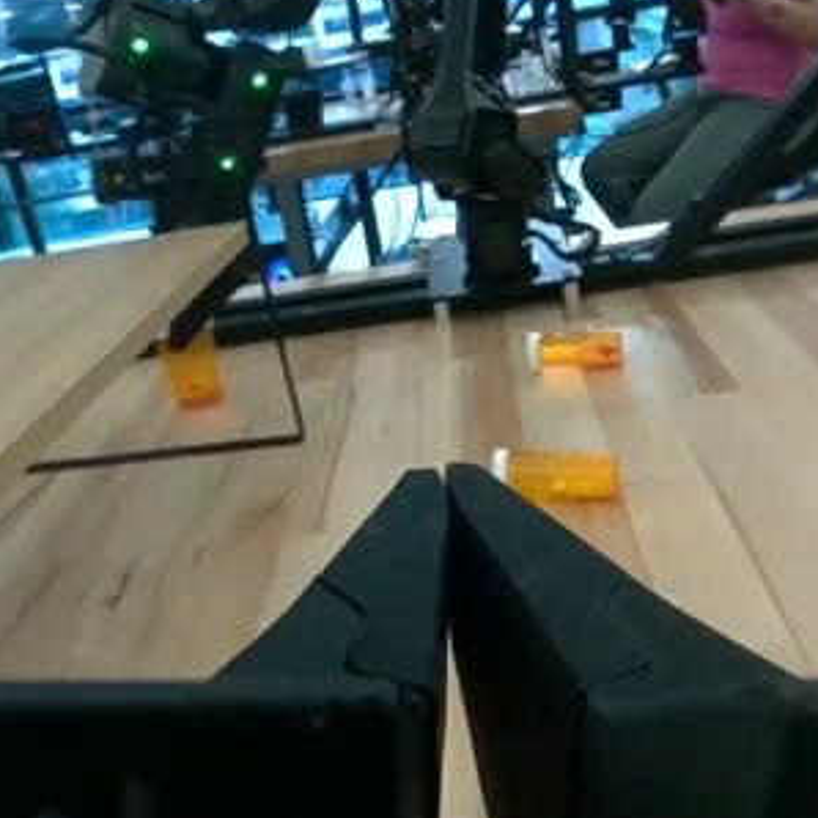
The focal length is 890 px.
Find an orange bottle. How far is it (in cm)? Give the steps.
Position in the image: (594, 352)
Edge pixels: (528, 349), (621, 349)
Size in pixels = 621 − 528 = 93 px
True size ≈ 6.2 cm
Distance = focal length × true size ÷ size in pixels = 890 × 6.2 ÷ 93 = 59.3 cm
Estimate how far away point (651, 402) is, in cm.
54.3
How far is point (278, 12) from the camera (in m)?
0.581
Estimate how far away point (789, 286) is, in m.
0.681
